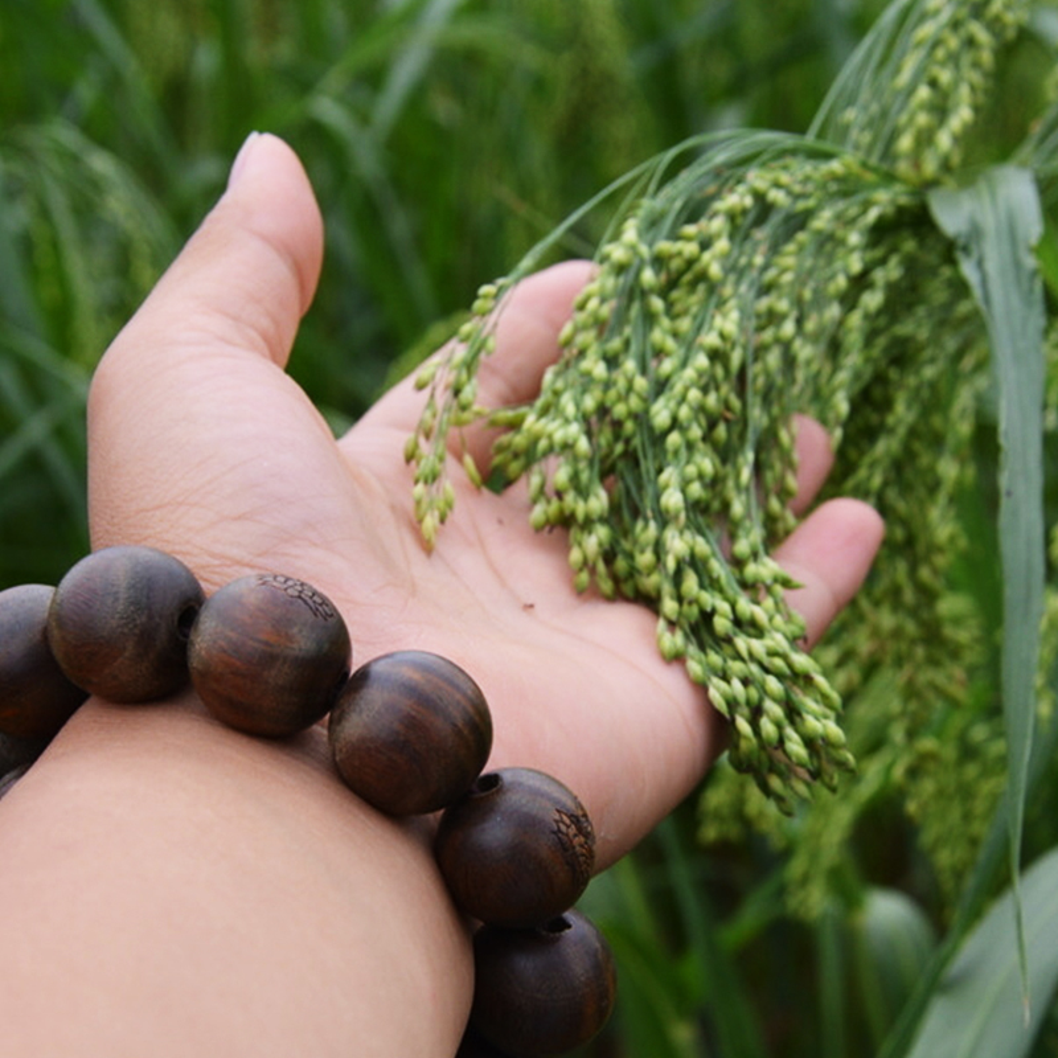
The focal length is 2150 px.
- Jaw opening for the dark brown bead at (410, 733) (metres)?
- 0.021 metres
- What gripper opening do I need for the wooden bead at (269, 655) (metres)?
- 0.021 metres
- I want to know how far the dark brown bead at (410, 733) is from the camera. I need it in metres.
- 0.272 metres
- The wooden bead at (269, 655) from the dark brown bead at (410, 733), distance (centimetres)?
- 2.1 centimetres
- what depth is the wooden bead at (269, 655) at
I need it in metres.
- 0.274 metres
